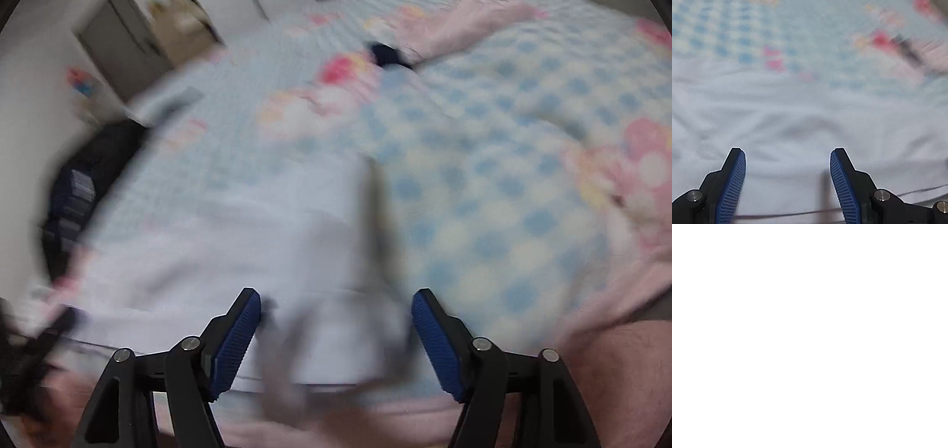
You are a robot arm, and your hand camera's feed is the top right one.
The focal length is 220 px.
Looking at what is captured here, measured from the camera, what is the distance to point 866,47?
0.416 meters

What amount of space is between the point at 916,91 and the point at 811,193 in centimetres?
32.7

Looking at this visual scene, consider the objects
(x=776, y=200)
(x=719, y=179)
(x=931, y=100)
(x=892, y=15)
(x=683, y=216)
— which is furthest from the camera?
(x=892, y=15)

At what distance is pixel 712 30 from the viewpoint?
225 mm

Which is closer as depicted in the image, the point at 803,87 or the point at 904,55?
the point at 803,87

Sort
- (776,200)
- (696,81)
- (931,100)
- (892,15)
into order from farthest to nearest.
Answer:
(892,15) > (931,100) > (696,81) > (776,200)

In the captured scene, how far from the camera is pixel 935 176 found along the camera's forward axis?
186mm

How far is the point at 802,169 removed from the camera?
149 millimetres

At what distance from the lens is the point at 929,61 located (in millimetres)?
490

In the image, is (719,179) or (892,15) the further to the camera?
(892,15)

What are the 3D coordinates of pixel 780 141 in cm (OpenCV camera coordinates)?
(-2.1, 2.1, 15.6)

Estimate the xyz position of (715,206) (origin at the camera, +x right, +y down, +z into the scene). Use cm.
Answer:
(-3.4, 3.6, 7.0)

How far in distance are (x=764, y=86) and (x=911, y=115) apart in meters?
0.168

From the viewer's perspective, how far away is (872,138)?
0.624 feet

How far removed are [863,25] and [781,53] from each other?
1.113ft

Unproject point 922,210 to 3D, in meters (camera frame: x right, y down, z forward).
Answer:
(0.047, 0.040, 0.074)

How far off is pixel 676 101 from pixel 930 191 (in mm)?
231

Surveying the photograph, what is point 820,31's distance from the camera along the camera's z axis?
1.182ft

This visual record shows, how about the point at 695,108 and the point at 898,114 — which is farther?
the point at 898,114

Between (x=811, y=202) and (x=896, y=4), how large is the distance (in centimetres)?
87.9

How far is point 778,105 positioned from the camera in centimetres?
17.1

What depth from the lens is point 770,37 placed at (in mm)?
270

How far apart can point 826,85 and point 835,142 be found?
10.5 cm
